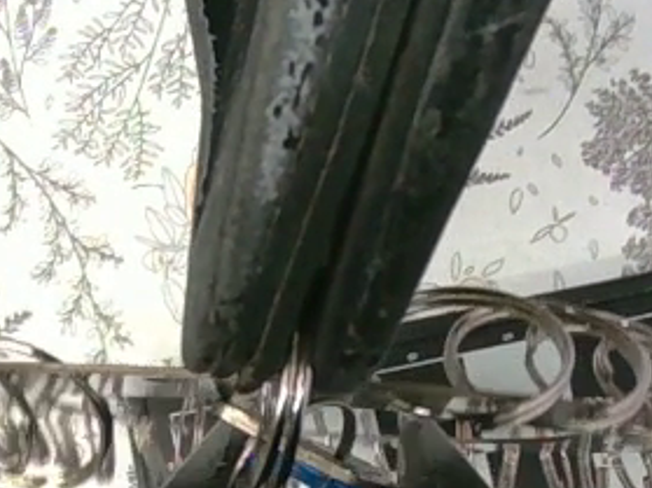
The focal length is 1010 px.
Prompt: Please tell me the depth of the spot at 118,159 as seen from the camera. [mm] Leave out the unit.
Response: 399

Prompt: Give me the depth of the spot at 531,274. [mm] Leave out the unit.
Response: 392

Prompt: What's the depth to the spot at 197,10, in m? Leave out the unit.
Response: 0.106

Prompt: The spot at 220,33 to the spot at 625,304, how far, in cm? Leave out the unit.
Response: 29.5

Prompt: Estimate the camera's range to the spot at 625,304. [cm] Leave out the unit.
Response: 36.9

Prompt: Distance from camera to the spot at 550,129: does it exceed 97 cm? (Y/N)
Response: N

